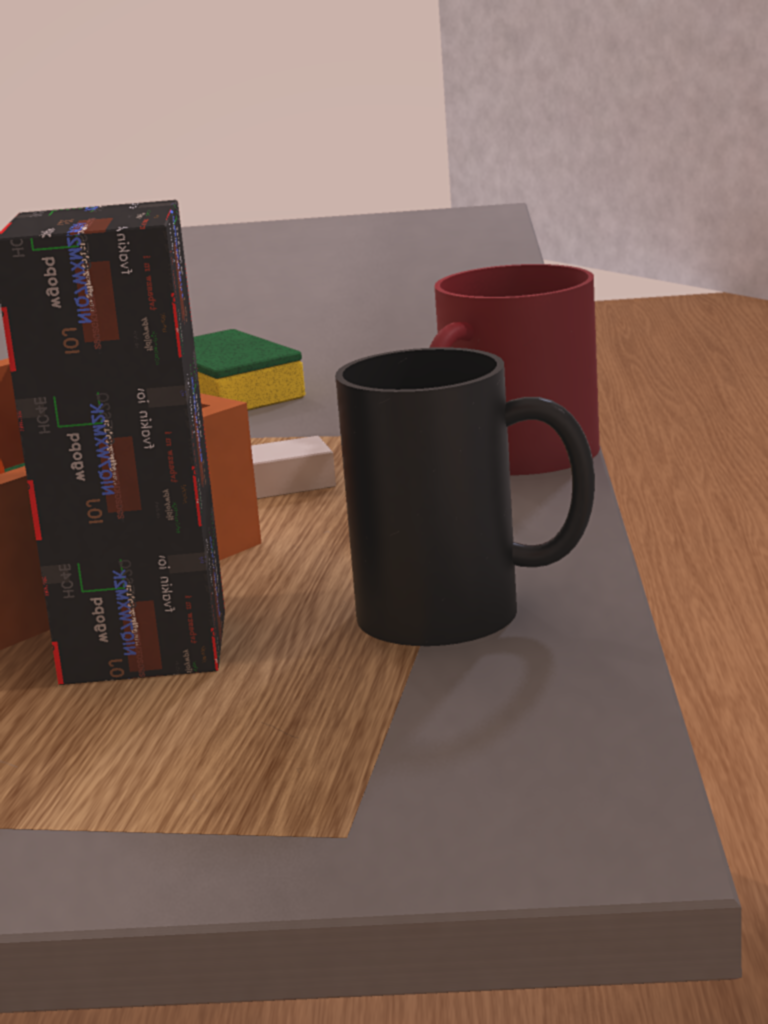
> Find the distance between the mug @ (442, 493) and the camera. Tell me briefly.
Estimated at 708 mm.
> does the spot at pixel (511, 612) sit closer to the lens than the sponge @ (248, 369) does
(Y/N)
Y
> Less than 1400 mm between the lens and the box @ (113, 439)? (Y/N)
Y
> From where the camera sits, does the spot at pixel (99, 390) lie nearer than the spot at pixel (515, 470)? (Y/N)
Y
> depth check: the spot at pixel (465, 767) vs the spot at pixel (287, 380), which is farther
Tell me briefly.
The spot at pixel (287, 380), I'd say.
